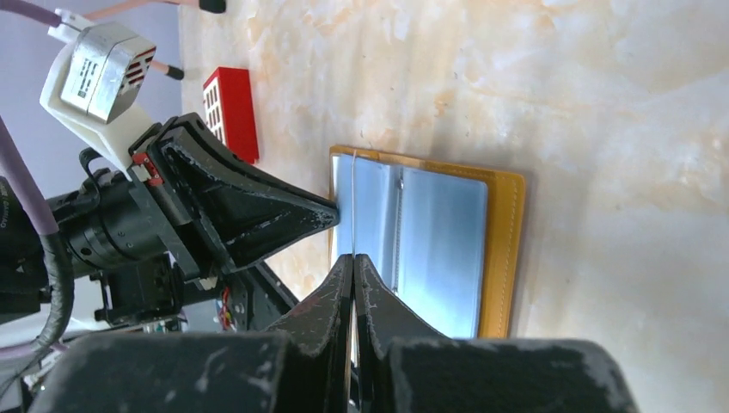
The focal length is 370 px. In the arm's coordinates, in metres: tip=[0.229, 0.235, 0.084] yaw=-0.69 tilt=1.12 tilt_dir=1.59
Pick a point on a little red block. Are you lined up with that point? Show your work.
Little red block: pixel (231, 113)
Going straight down, the gripper lands at: (454, 241)
Gap right in the image: about -0.278 m
Gap up in the image: about 0.090 m
Image right, in the arm's axes = (cos(yaw), sin(yaw)) = (cos(-0.69), sin(-0.69)) = (0.771, -0.637)
Image up, in the arm's axes = (-sin(yaw), cos(yaw)) = (0.637, 0.771)
Move = gap right * image right + gap up * image up = -0.278 * (0.771, -0.637) + 0.090 * (0.637, 0.771) = (-0.157, 0.246) m
New position = tip + move = (0.229, 0.235) + (-0.157, 0.246) = (0.072, 0.481) m
Distance to move = sqrt((-0.157)^2 + 0.246^2) = 0.292 m
Lined up (within 0.02 m)? 0.292 >= 0.02, so no
